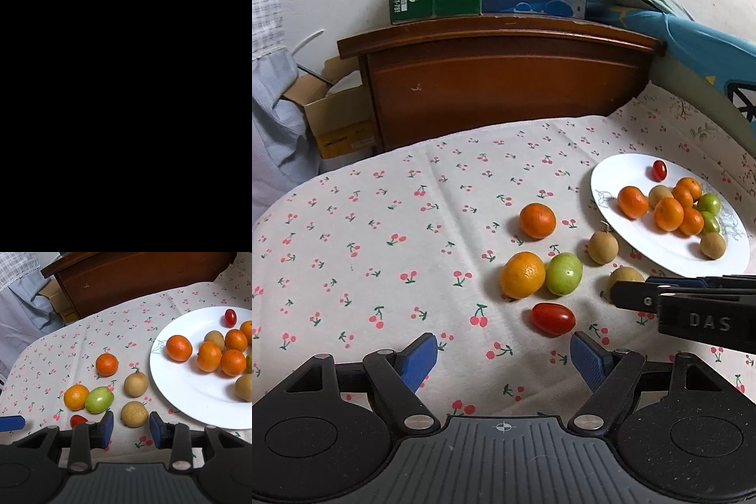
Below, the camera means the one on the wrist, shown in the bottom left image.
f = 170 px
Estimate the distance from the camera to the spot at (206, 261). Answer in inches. 11.7 in.
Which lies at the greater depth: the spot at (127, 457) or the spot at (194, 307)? The spot at (194, 307).
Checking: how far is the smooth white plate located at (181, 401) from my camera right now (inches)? 6.5 in.
